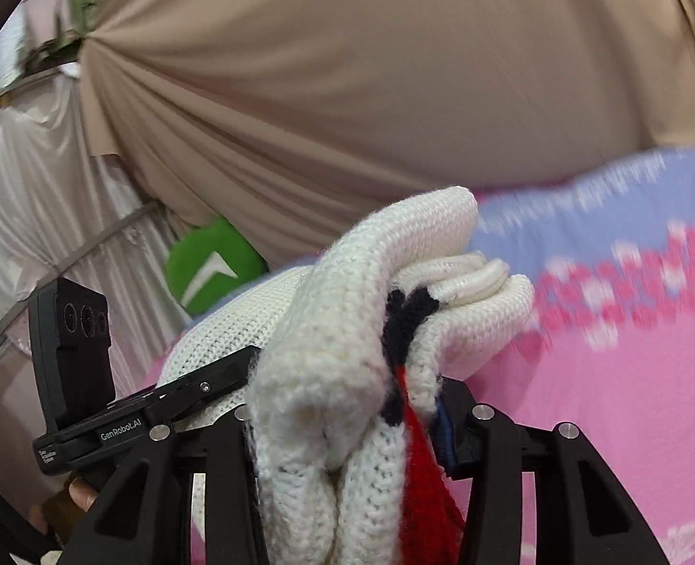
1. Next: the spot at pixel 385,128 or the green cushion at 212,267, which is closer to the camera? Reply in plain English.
Of the spot at pixel 385,128 and the green cushion at 212,267, nearest the camera position is the spot at pixel 385,128.
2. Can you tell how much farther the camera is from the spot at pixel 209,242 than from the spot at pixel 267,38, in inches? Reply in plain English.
The spot at pixel 209,242 is farther from the camera than the spot at pixel 267,38 by 17.5 in.
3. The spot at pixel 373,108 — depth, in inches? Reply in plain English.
The depth of the spot at pixel 373,108 is 17.4 in.
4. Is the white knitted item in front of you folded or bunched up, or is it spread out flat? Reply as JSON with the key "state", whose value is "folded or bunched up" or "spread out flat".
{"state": "folded or bunched up"}
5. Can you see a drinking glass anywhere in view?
No, there's no drinking glass.
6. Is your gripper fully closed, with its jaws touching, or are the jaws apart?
The jaws are apart, with knitted fabric between them.
